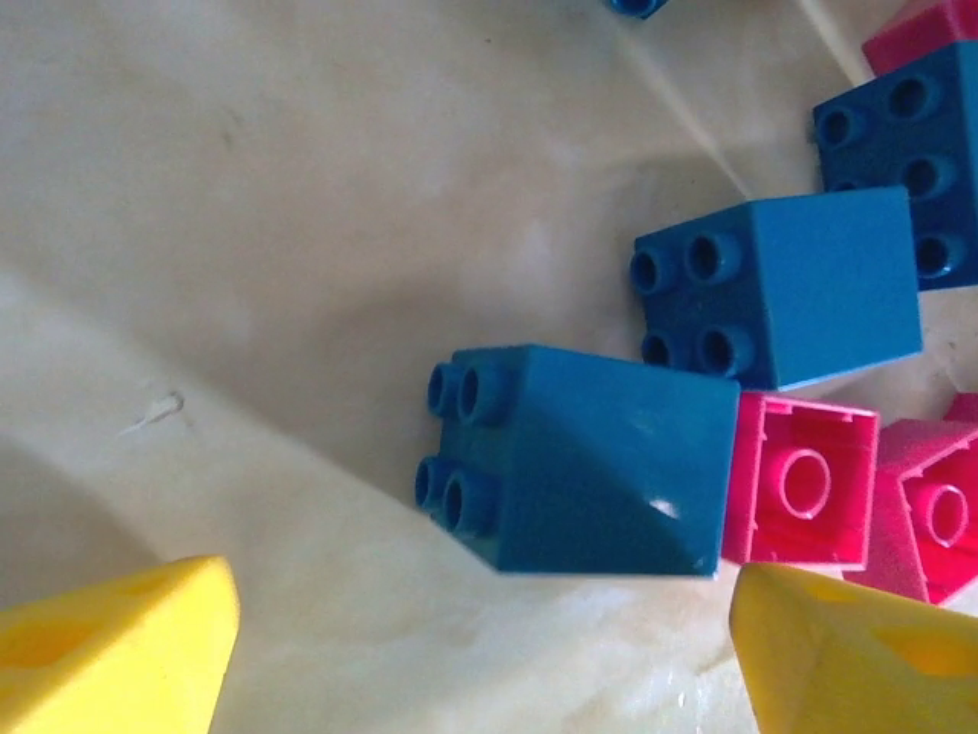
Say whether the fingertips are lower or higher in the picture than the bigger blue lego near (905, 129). Lower
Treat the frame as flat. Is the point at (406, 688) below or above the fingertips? Below
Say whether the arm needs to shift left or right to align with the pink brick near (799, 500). Right
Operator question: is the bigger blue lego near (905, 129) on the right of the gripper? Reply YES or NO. YES
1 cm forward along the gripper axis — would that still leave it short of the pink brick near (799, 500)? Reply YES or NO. YES
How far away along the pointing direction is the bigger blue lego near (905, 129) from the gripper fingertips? 66 mm
